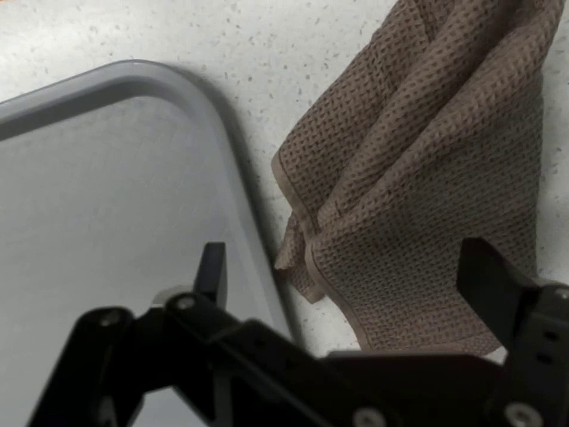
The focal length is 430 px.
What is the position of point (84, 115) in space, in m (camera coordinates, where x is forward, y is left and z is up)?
(0.271, 0.129, 0.063)

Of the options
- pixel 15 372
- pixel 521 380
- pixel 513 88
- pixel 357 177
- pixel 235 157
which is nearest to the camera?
pixel 521 380

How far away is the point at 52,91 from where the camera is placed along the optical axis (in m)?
0.25

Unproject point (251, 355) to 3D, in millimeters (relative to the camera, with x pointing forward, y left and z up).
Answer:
(87, 7, -29)

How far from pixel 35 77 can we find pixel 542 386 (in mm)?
303

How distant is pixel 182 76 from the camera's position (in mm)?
246

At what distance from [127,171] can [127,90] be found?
0.171ft

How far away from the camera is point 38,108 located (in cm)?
25.6

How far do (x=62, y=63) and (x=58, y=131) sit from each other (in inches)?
1.69

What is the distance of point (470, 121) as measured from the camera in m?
0.21

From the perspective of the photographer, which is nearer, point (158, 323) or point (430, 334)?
point (158, 323)

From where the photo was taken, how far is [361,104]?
0.24 m

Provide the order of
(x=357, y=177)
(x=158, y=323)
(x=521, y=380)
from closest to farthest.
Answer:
(x=521, y=380), (x=158, y=323), (x=357, y=177)

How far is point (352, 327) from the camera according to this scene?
28.9 cm

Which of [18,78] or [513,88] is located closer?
[513,88]

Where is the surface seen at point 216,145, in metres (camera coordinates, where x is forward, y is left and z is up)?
(0.253, 0.040, 0.040)

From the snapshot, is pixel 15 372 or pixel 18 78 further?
pixel 15 372

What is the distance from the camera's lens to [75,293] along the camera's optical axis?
309 mm

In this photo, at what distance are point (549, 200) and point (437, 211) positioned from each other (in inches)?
3.17

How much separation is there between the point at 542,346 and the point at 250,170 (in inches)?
8.22

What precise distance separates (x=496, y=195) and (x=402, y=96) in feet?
0.25

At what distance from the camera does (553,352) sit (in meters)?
0.09

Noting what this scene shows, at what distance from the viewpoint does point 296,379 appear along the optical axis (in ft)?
0.26
